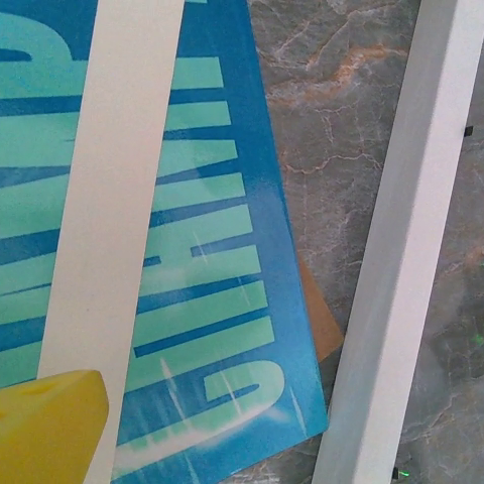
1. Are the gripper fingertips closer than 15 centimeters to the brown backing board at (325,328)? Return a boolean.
True
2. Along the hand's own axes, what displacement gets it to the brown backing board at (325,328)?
1.0 centimeters right, then 3.1 centimeters down, then 6.3 centimeters forward
